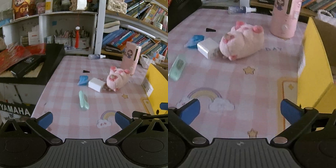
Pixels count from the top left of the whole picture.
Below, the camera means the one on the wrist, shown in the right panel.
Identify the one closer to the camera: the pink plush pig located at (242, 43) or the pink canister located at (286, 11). The pink plush pig
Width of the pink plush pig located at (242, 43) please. 10.6 cm
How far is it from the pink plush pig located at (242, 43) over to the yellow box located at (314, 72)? 16.4 cm
